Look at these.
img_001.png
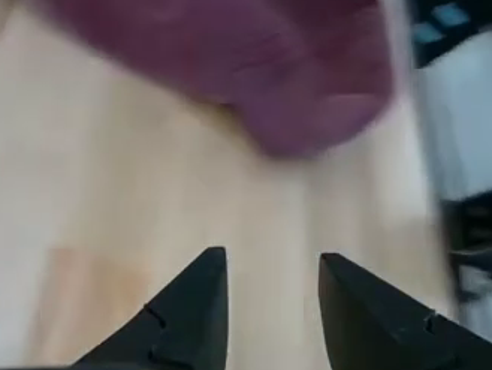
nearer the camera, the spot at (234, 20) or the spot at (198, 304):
The spot at (198, 304).
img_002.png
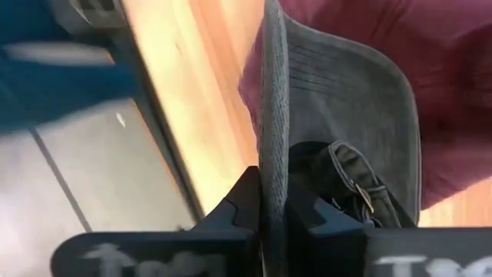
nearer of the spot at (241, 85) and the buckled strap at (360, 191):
The buckled strap at (360, 191).
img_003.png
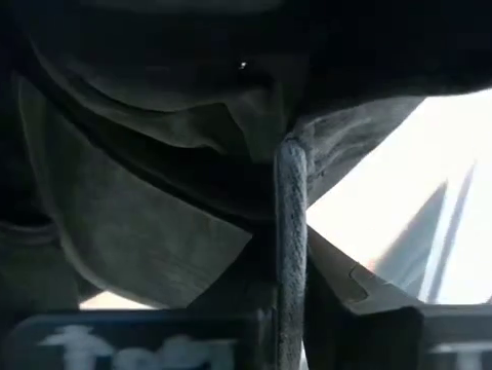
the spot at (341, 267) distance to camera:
7.2 cm.
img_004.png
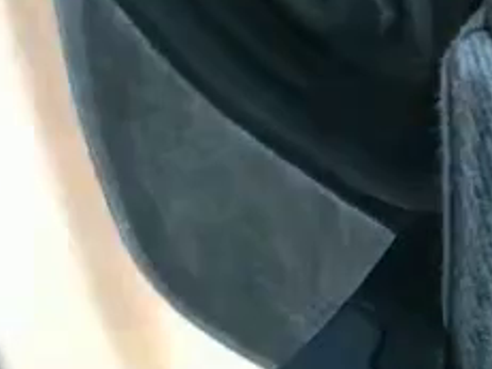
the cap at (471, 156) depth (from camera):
7.0 cm.
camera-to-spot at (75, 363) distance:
34.4 cm.
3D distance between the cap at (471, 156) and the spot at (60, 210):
29.2 cm.
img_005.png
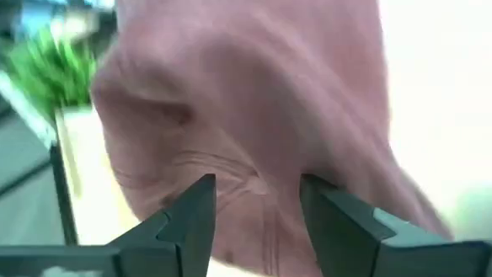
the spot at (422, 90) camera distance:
33.7 cm.
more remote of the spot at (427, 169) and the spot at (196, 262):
The spot at (427, 169).
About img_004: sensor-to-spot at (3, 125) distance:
35.4 cm.
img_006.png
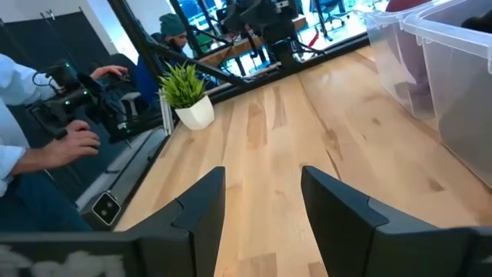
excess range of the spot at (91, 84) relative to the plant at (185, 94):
16.2 cm.
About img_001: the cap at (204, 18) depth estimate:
29.1 cm.
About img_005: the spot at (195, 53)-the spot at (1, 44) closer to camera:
The spot at (195, 53).
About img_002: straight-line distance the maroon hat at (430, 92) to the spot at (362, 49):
5.2 cm.
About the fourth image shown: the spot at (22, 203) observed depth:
35.2 cm.
